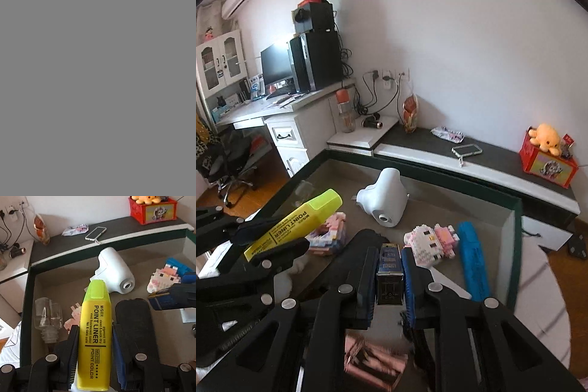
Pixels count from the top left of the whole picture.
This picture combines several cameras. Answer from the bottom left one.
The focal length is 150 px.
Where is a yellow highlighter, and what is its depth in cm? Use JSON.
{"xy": [96, 335], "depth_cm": 10.6}
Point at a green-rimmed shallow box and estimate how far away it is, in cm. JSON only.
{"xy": [29, 287], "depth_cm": 19.0}
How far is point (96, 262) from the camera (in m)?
0.229
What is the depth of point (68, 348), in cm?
8.7
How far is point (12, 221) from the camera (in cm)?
88.4
